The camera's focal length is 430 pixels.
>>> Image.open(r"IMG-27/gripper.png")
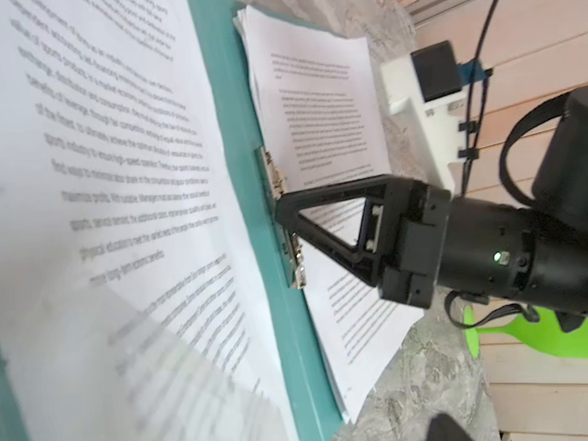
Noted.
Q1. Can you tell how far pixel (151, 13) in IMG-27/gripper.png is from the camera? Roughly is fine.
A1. 24 centimeters.

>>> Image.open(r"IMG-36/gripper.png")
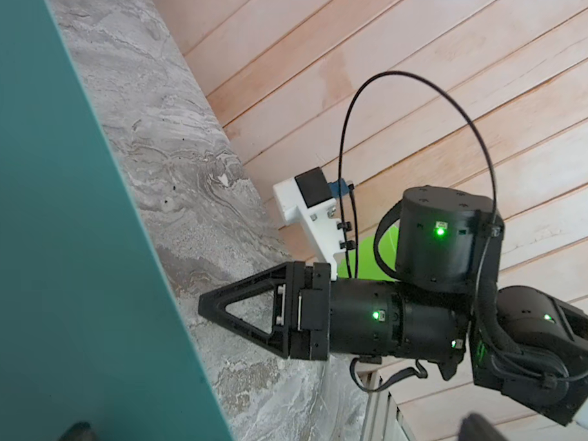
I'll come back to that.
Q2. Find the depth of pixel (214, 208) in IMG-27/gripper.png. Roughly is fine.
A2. 25 centimeters.

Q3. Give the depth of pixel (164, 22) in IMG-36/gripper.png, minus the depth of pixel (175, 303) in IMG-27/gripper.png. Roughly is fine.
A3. 41 centimeters.

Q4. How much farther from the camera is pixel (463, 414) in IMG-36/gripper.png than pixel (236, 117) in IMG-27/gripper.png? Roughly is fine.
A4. 45 centimeters.

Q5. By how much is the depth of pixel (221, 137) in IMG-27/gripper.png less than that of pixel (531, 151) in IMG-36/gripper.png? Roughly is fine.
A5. 32 centimeters.

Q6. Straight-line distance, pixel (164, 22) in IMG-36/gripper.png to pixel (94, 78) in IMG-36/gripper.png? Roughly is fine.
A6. 21 centimeters.

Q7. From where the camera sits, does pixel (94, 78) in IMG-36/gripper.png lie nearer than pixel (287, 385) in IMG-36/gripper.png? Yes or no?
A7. Yes.

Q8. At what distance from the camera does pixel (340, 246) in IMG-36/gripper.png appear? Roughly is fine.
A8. 37 centimeters.

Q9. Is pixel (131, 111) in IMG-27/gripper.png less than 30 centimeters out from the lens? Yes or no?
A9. Yes.

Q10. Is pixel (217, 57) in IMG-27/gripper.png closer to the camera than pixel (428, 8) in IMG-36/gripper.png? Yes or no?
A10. Yes.

